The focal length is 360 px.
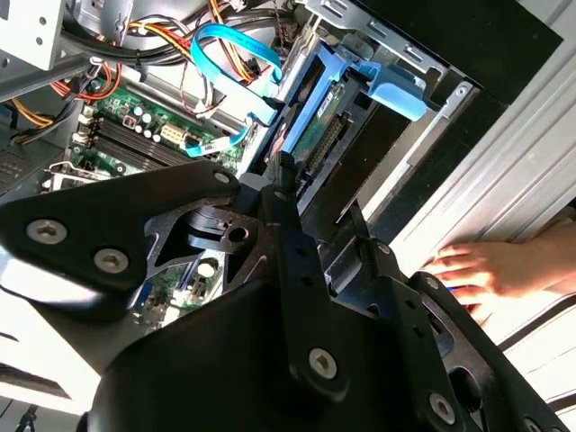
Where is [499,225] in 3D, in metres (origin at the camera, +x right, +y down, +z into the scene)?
(0.260, 0.013, 0.430)

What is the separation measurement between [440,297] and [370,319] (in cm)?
3.6

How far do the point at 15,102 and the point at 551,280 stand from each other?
0.58 metres

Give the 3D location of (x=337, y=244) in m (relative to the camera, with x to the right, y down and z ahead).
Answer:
(0.020, 0.012, 0.142)

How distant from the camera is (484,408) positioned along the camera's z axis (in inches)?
3.48

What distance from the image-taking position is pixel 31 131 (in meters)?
0.33

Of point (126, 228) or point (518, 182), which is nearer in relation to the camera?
point (126, 228)

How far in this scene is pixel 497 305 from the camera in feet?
1.37

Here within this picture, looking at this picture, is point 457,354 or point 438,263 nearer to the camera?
point 457,354

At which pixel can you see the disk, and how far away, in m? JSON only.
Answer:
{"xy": [317, 112], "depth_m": 0.159}

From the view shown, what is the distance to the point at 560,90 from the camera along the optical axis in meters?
0.35

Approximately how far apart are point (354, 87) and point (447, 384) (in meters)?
0.10

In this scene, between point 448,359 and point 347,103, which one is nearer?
point 448,359

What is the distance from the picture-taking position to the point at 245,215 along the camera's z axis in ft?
0.37

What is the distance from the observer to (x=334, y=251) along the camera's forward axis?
0.14 metres

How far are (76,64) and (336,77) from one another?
23.7 cm

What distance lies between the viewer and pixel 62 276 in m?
0.06

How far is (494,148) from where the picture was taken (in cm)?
38.0
